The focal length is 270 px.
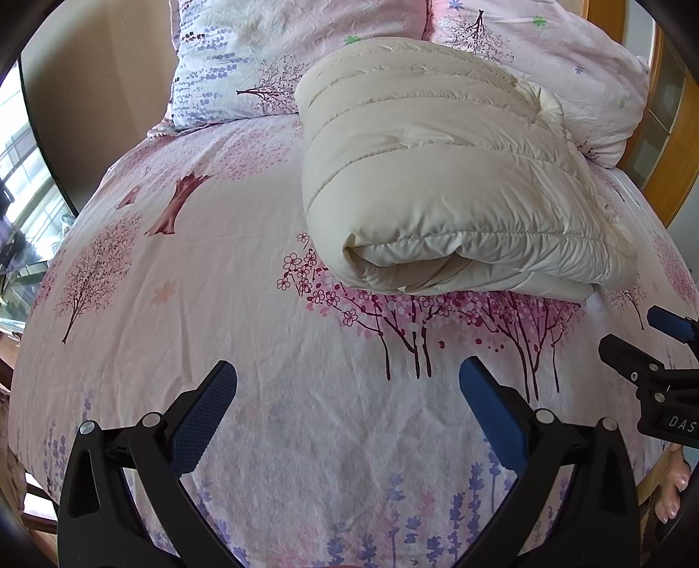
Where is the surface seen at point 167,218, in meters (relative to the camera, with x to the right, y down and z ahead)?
(-0.163, -0.060, 0.200)

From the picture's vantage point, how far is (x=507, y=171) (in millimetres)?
92

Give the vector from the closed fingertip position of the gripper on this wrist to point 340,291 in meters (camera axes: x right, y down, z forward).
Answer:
(-0.004, -0.031, 0.029)

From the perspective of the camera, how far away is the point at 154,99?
0.352 m

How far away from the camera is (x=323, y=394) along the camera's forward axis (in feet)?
0.410

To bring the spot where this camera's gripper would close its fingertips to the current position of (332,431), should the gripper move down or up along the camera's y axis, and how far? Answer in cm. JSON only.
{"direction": "down", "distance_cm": 3.4}

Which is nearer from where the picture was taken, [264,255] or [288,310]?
[288,310]

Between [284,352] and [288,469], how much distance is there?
0.062 metres

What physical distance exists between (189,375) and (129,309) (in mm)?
79

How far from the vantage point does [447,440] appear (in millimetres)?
111

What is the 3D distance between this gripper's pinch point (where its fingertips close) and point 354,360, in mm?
7

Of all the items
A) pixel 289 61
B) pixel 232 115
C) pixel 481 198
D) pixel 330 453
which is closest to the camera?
pixel 481 198

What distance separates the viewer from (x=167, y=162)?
26.7 cm

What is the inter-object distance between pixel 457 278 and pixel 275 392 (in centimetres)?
11.3

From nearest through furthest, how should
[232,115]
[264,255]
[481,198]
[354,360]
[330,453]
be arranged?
[481,198], [330,453], [354,360], [264,255], [232,115]

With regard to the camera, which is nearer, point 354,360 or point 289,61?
point 354,360

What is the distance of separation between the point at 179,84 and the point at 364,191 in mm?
424

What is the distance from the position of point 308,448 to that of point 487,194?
0.133 meters

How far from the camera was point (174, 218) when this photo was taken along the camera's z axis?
0.654 feet

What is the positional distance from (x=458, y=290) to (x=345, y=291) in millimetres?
65

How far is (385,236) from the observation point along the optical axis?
3.43 inches

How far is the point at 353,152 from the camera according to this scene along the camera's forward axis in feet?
0.337

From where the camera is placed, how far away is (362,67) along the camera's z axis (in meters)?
0.139

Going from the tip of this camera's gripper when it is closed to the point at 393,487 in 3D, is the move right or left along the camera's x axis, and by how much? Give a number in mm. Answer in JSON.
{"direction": "right", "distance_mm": 21}

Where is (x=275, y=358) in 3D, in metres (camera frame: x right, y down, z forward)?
(-0.038, 0.038, 0.135)

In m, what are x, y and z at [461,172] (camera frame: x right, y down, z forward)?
(0.043, -0.042, 0.089)

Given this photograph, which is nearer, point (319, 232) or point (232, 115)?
point (319, 232)
